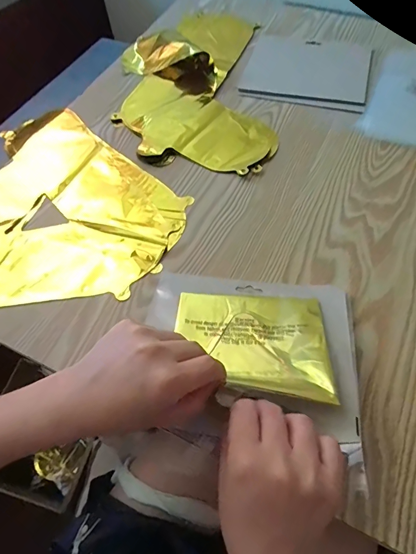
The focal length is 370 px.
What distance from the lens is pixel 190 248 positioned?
0.428 metres

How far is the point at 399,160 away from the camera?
491 mm

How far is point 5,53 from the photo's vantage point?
950 mm

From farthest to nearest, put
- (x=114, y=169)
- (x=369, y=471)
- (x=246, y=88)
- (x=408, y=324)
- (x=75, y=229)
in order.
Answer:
(x=246, y=88)
(x=114, y=169)
(x=75, y=229)
(x=408, y=324)
(x=369, y=471)

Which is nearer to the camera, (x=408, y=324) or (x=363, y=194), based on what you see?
(x=408, y=324)

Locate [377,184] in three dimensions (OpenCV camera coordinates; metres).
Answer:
(0.217, -0.118, 0.470)

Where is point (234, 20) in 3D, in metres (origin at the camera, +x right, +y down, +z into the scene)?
(0.052, -0.500, 0.716)

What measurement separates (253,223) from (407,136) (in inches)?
10.61

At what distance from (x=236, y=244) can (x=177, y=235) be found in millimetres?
72

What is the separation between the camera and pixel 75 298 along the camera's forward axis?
15.82 inches

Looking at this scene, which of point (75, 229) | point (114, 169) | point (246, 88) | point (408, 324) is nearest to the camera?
point (408, 324)

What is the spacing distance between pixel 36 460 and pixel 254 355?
2.478ft

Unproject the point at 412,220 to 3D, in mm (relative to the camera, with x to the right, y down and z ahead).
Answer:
(240, -66, 432)

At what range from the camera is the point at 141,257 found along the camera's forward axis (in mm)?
421

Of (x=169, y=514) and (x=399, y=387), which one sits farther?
(x=169, y=514)

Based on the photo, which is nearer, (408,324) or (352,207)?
(408,324)

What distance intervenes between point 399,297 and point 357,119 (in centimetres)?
30.5

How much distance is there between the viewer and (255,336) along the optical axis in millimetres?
337

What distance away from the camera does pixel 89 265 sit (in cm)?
42.2

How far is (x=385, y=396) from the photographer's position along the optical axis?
32.3cm

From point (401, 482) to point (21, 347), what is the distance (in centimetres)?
36.0

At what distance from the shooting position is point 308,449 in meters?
0.242

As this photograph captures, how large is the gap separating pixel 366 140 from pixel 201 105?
0.253 metres
